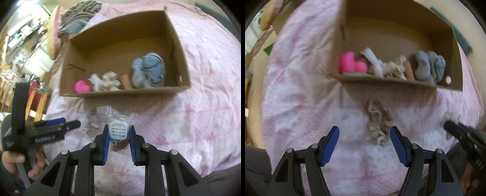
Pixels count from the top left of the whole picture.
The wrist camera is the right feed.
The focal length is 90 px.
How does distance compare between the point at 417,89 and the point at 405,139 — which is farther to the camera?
the point at 417,89

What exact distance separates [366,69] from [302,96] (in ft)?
0.420

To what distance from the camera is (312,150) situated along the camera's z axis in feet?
0.204

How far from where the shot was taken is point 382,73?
169 mm

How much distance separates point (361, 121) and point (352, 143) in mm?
42

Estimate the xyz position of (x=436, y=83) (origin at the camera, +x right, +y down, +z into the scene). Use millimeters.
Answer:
(181, -41, 186)

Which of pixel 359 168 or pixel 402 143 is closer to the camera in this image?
pixel 402 143

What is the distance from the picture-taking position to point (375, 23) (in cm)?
17.9

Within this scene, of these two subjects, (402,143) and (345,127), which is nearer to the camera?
(402,143)

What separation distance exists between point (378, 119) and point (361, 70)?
0.292ft

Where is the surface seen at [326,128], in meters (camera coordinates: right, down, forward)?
(-0.066, 0.051, 0.143)

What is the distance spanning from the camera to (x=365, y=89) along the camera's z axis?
17.7 cm

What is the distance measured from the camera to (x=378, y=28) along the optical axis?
0.183 metres

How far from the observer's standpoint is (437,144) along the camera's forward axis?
157 mm

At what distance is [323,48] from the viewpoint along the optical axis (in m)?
0.183

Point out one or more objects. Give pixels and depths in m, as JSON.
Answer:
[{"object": "cardboard box", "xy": [390, 37], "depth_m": 0.190}, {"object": "blue plush", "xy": [430, 66], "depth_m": 0.175}, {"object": "pink bedspread", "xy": [305, 105], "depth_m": 0.146}, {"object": "beige frilly scrunchie", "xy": [378, 123], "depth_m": 0.156}, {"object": "pink toy", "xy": [350, 64], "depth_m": 0.140}]

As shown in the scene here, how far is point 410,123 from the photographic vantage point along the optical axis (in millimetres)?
173

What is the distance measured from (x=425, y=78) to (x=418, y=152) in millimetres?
185
